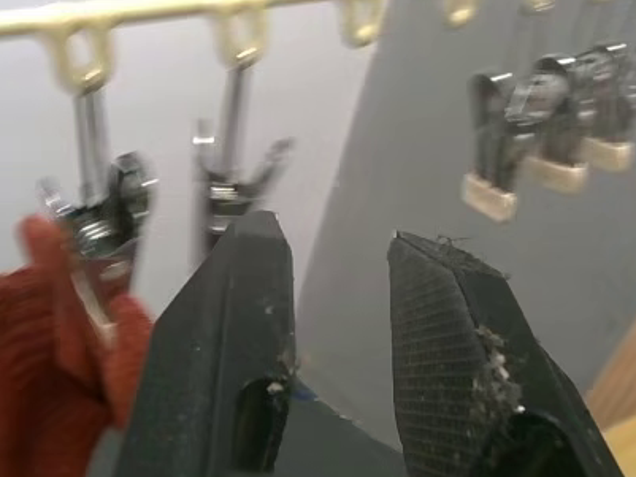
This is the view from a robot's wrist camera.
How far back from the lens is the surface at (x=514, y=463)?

I'd say 68mm.

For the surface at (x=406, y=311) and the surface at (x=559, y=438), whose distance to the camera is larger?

Farther: the surface at (x=406, y=311)

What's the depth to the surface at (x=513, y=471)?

68mm or so.

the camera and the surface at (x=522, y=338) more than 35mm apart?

yes

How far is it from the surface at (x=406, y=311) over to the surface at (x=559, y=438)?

About 31mm, straight-line.

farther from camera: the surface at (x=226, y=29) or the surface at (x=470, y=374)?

The surface at (x=226, y=29) is the farther one.

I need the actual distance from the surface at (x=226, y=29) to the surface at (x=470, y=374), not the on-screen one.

Straight line: 116mm.

